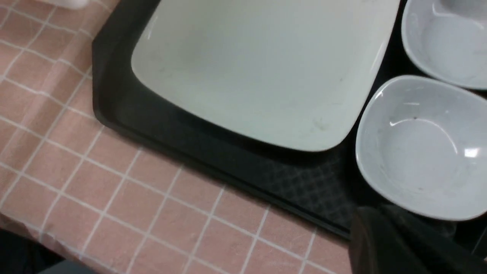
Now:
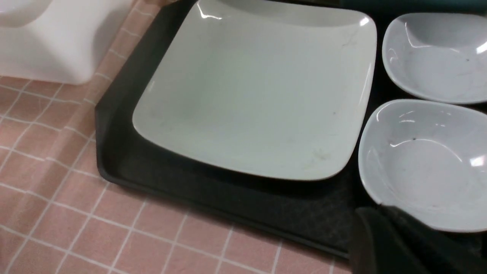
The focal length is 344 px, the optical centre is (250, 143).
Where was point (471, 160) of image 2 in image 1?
[466, 151]
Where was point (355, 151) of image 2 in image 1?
[355, 126]
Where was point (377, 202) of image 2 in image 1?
[367, 180]
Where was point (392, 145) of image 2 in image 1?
[391, 123]
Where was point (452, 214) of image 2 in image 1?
[436, 199]
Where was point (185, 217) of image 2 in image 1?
[178, 170]
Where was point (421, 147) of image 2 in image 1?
[420, 128]
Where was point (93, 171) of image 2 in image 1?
[88, 111]
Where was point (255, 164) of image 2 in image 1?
[252, 126]
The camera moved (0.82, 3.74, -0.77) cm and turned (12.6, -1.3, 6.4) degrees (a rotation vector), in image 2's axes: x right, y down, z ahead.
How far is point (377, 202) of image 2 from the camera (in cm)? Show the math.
Same point in image 1: (367, 180)
Lens distortion: small
With the camera's turn undone = (367, 180) rotated by (-12.6, 1.3, -6.4) degrees = (389, 245)
Disparity in y = 245 - 202 = 43 px
Pixels from centre = 245 - 143 = 102 px
Depth = (focal length * move down - pixels from centre * move ahead) / disparity = (344 * 3.74 - 102 * (-0.77)) / 43 = (1286.56 - (-78.54)) / 43 = 1365.1 / 43 = 31.7 cm
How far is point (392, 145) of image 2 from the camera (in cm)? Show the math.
Same point in image 1: (391, 123)
Lens distortion: small
With the camera's turn undone = (391, 123) rotated by (-12.6, 1.3, -6.4) degrees = (402, 183)
Disparity in y = 183 - 145 = 38 px
Pixels from centre = 183 - 143 = 40 px
Depth = (focal length * move down - pixels from centre * move ahead) / disparity = (344 * 3.74 - 40 * (-0.77)) / 38 = (1286.56 - (-30.8)) / 38 = 1317.36 / 38 = 34.7 cm
